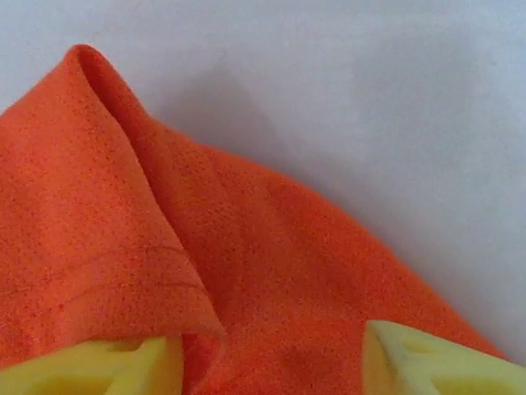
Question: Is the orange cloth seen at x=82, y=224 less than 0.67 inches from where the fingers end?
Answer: no

